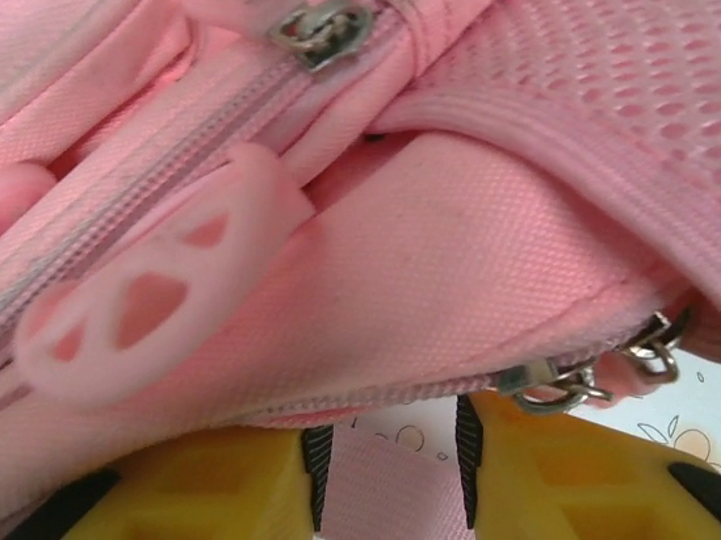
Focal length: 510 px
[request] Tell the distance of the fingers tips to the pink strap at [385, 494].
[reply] Around 3.4 inches, I'd say.
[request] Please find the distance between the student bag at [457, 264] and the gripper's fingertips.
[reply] It's 1.8 inches.
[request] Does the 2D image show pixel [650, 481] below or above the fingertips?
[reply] Pixel [650, 481] appears below the fingertips in the 2D image.
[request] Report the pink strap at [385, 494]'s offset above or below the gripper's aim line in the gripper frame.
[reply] It's 3.0 inches down in the gripper's frame.
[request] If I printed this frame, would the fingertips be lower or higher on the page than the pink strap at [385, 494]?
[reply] The fingertips are higher in the frame.
